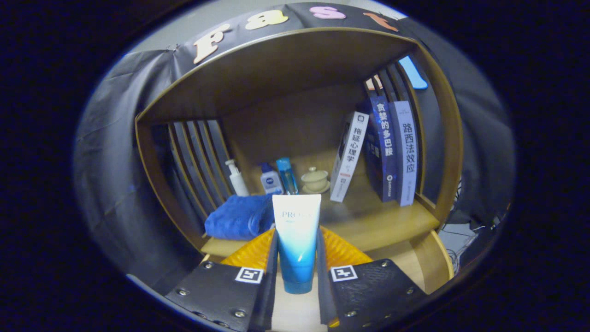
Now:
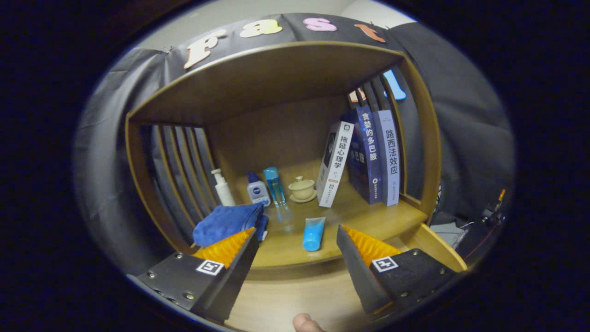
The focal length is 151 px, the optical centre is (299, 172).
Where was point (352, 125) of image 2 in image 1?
[367, 116]
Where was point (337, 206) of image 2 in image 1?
[349, 201]
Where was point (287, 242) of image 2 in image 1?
hidden
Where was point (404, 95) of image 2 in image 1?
[424, 83]
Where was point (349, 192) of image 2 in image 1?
[363, 186]
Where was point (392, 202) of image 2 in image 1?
[406, 202]
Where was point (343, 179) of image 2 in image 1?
[358, 171]
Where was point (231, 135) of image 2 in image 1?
[245, 126]
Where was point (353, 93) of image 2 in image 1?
[369, 80]
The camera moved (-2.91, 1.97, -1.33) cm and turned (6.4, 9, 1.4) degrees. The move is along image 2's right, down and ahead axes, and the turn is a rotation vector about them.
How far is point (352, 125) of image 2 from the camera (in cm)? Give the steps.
Match in image 1: (367, 116)
Lens distortion: too large to triangulate
Depth by eye ≈ 33.0 cm
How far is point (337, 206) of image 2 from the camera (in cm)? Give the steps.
Match in image 1: (349, 201)
Lens distortion: too large to triangulate
Depth by eye ≈ 38.8 cm
